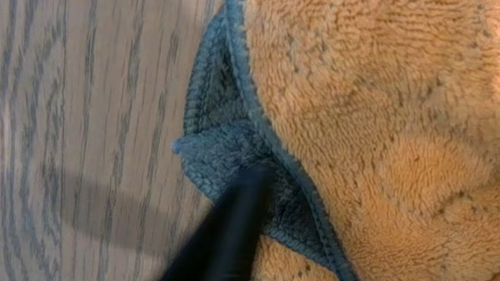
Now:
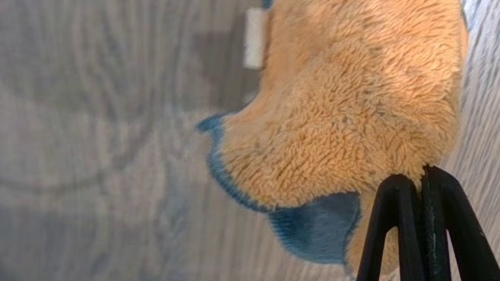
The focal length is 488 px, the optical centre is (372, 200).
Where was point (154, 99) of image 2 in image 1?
out of view
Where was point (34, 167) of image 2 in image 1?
out of view
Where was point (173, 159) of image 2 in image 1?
out of view
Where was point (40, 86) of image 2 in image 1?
out of view
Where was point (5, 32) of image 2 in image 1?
out of view
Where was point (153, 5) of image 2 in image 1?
out of view
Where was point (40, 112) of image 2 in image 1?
out of view
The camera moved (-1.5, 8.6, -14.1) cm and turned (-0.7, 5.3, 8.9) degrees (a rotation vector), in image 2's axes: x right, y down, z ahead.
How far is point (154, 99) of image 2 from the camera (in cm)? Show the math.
Match in image 1: out of view, so can't triangulate
Depth by eye ≈ 30.1 cm
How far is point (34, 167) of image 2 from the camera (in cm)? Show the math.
Match in image 1: out of view, so can't triangulate
Depth by eye ≈ 30.9 cm
